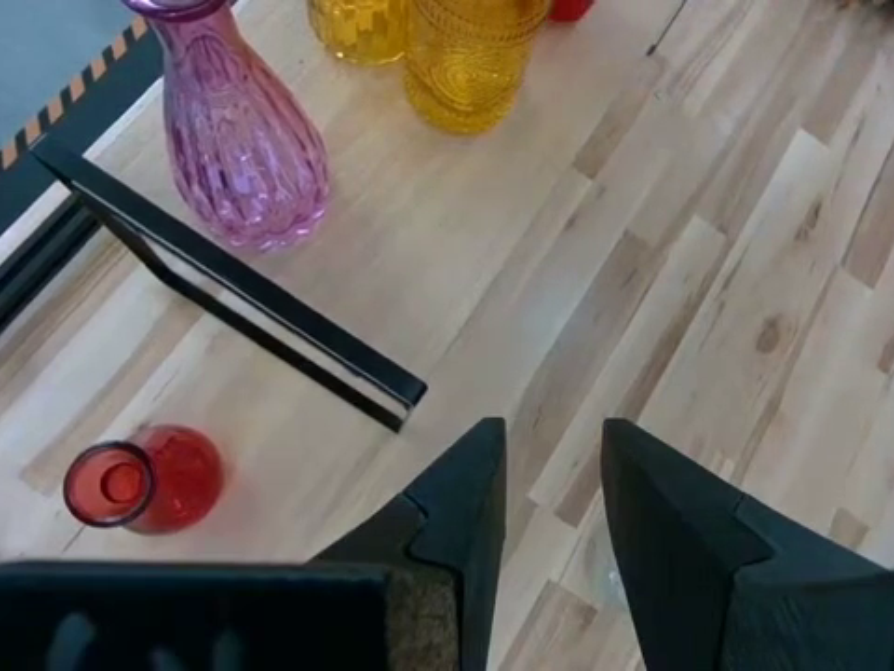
Question: Work out how the tool tip must move in its own frame to touch the yellow vase at (x=472, y=36). No need to be exact.
Answer: left 3cm / up 9cm / forward 19cm

Question: Give the along-axis distance from the fingertip plane to the red vase at (x=140, y=481). No need to be exact.
Answer: about 17cm

Question: Quick one: fingertip distance to the ribbed pink vase at (x=244, y=138)? No need to be exact.
Answer: about 19cm

Question: up or down, tool frame, gripper line to the red vase at (x=140, y=481), how far
No need to be exact.
Answer: down 12cm

Question: Is the red vase at (x=140, y=481) further left than the gripper is? (yes/no)
Answer: yes

